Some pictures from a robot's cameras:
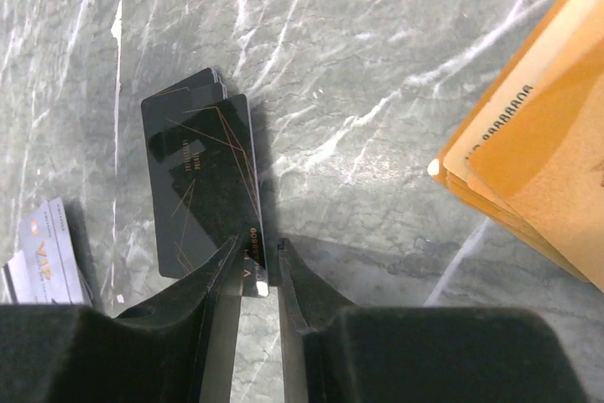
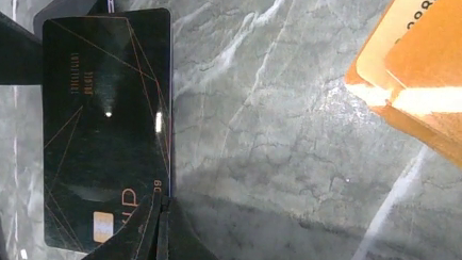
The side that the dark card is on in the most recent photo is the left.
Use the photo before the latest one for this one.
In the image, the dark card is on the left.
